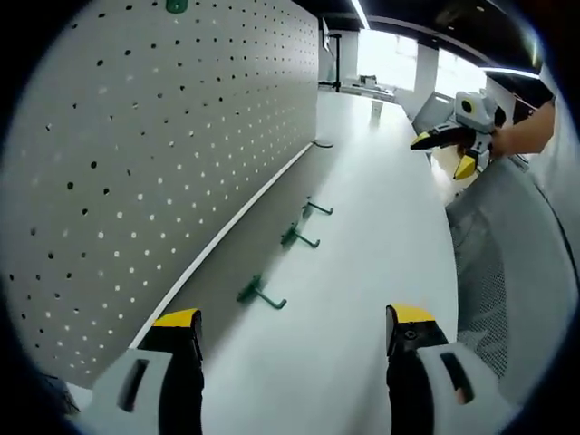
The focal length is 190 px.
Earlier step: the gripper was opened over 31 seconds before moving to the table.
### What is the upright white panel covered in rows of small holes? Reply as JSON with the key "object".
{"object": "pegboard"}

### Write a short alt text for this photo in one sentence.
A wrist-camera view of a gripper over a white table with green hooks lying beside a pegboard.

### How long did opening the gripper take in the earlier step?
31 seconds

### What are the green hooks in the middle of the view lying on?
The white table

### I want to know how far the white table at (362, 272) is from the camera. In cm, please. No need to be exact.
22 cm.

